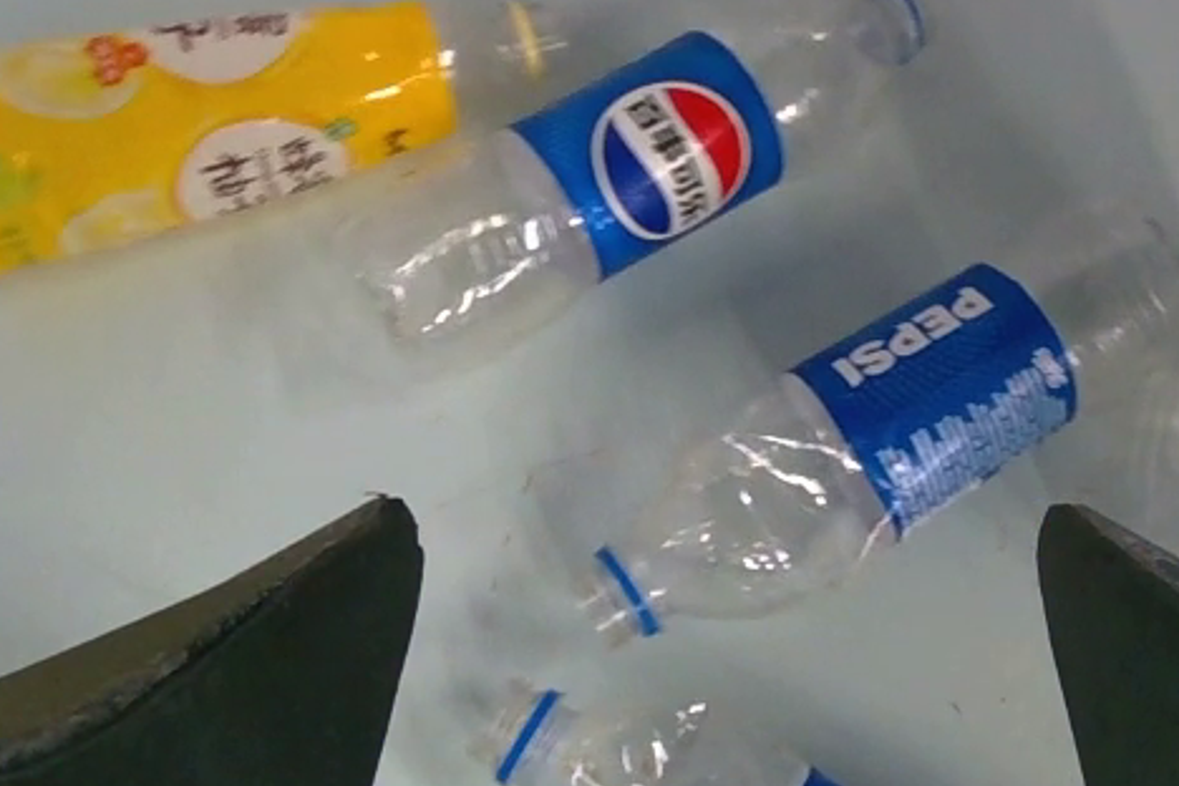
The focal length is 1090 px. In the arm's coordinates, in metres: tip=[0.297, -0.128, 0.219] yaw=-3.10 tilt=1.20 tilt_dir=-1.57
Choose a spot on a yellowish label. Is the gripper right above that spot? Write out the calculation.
Yellowish label: pixel (34, 154)
Where the gripper would land: (653, 653)
Error right in the image ≈ -0.181 m
Error up in the image ≈ 0.131 m
Image right, in the arm's axes = (cos(yaw), sin(yaw)) = (cos(-3.10), sin(-3.10)) = (-0.999, -0.042)
Image up, in the arm's axes = (-sin(yaw), cos(yaw)) = (0.042, -0.999)
Move = error right × image right + error up × image up = -0.181 × (-0.999, -0.042) + 0.131 × (0.042, -0.999) = (0.186, -0.123) m
New position = tip + move = (0.297, -0.128) + (0.186, -0.123) = (0.483, -0.251) m
Distance to move = √(0.186² + (-0.123)²) = 0.223 m
Lined up (within 0.02 m)? 0.223 ≥ 0.02, so no
